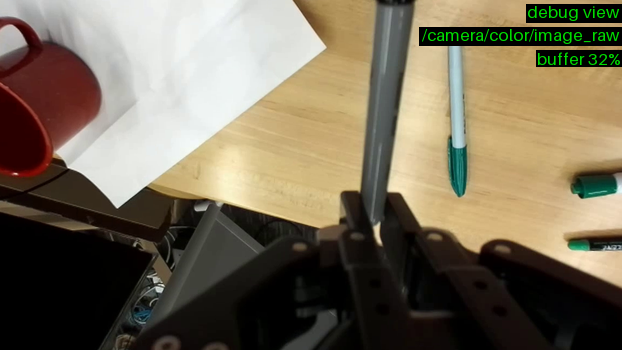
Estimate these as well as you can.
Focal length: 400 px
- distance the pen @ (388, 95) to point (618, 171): 0.293 m
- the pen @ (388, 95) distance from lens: 0.130 m
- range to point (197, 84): 0.332 m
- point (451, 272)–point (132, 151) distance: 0.355 m
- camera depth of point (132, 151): 0.384 m
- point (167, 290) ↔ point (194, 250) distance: 0.171 m
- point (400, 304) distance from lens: 0.089 m
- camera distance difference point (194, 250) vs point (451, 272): 1.213 m
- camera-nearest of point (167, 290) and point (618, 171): Point (618, 171)
